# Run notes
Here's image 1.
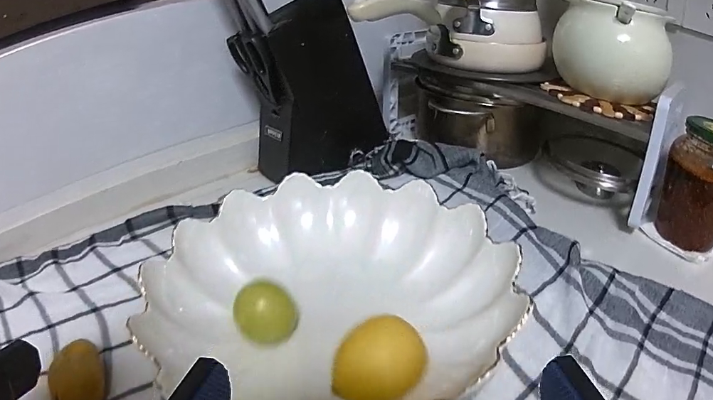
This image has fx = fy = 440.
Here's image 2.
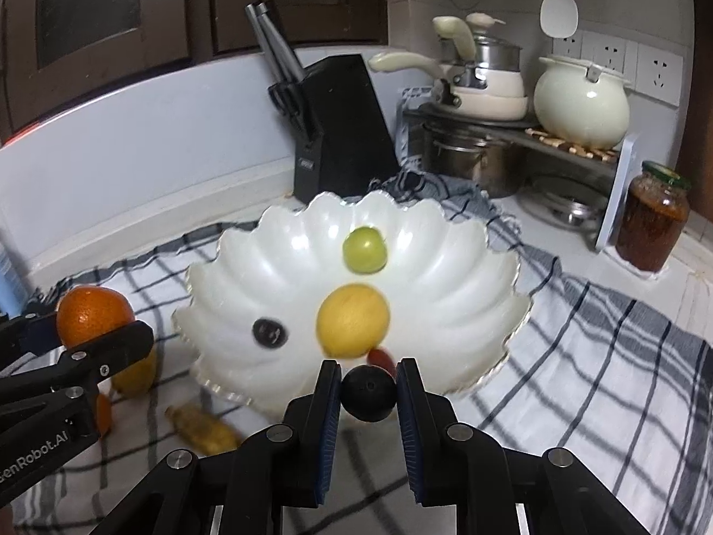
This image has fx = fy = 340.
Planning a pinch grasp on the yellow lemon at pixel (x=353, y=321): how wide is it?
Somewhere near 5.6 cm.
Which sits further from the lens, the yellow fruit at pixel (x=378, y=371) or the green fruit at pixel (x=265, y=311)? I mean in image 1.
It's the green fruit.
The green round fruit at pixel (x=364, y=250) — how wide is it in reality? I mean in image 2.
Somewhere near 4.6 cm.
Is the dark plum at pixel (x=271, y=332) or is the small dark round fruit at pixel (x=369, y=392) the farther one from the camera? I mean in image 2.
Farther: the dark plum
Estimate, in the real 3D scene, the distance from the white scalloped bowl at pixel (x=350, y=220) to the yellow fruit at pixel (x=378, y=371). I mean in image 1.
About 18.5 cm, straight-line.
